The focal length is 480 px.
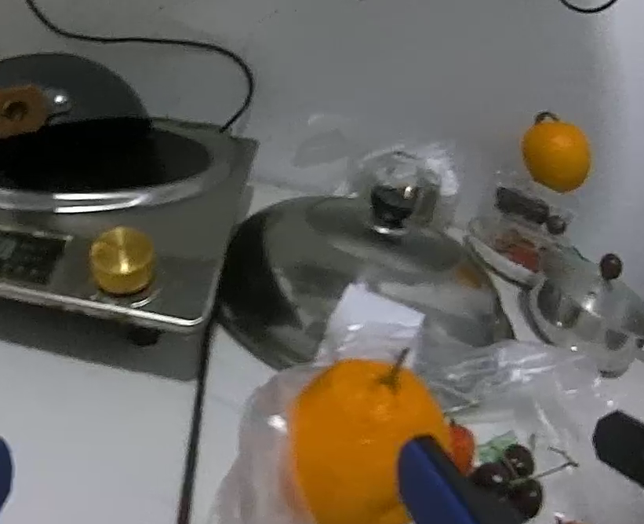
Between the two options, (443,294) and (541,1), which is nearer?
(443,294)

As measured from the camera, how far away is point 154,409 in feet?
0.92

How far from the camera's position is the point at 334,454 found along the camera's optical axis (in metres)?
0.20

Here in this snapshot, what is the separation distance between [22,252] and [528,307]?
20.92 inches

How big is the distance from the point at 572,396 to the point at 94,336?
359 millimetres

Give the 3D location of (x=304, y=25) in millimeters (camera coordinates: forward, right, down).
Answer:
(608, -8, -324)

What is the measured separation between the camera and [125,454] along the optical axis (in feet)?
0.80

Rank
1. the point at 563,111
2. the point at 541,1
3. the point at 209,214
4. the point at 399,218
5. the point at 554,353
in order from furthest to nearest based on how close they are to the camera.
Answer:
1. the point at 563,111
2. the point at 541,1
3. the point at 399,218
4. the point at 209,214
5. the point at 554,353

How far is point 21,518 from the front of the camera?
18.3 cm

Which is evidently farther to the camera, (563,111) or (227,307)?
(563,111)

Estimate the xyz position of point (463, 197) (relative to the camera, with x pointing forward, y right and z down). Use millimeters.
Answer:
(721, 223, -100)

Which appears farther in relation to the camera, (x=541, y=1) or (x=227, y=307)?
(x=541, y=1)

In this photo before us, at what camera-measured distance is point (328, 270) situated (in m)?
0.38

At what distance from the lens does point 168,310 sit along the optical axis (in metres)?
0.27

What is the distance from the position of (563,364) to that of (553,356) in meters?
0.01

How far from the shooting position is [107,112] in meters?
0.44

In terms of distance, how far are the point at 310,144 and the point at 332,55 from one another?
5.27 inches

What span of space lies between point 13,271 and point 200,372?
0.480ft

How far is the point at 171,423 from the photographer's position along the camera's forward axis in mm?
274

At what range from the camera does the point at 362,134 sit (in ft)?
2.23

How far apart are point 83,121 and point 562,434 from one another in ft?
1.63

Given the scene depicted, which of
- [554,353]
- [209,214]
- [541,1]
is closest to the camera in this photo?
[554,353]

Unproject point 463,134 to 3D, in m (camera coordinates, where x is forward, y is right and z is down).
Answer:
(0.680, 0.217, -0.187)
